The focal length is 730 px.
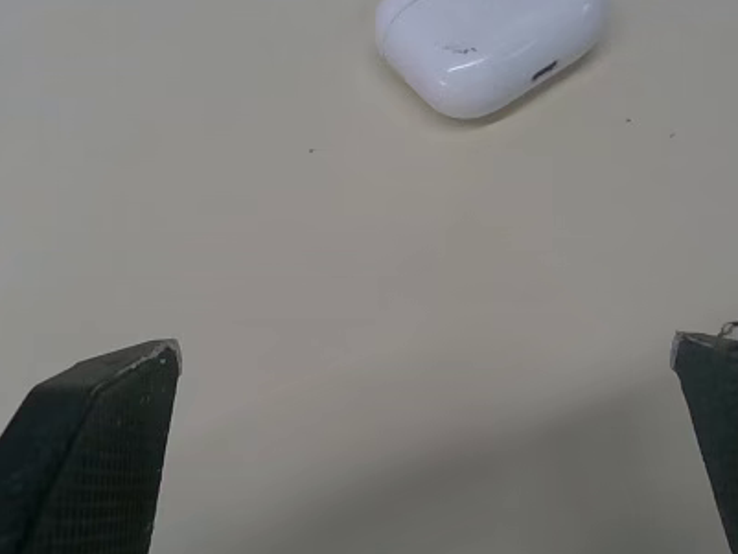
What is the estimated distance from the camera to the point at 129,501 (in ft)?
0.26

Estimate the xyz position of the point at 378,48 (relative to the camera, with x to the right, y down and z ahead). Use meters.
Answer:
(0.003, -0.060, 0.192)

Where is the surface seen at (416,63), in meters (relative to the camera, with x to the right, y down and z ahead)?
(0.011, -0.050, 0.171)

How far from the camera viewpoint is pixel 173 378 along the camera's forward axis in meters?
0.10

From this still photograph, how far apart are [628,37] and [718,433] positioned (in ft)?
0.41

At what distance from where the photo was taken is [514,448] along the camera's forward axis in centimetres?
12.4

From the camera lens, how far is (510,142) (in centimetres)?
17.3

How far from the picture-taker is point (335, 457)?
0.13 meters

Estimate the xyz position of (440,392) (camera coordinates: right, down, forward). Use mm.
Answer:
(14, 22, 138)

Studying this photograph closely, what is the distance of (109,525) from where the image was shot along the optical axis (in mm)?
72

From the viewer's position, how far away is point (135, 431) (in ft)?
0.27

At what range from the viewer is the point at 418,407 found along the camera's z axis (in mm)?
136

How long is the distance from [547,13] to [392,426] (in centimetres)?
10.2

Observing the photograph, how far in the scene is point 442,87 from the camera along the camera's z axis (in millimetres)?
168

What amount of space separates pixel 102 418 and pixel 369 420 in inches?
2.69
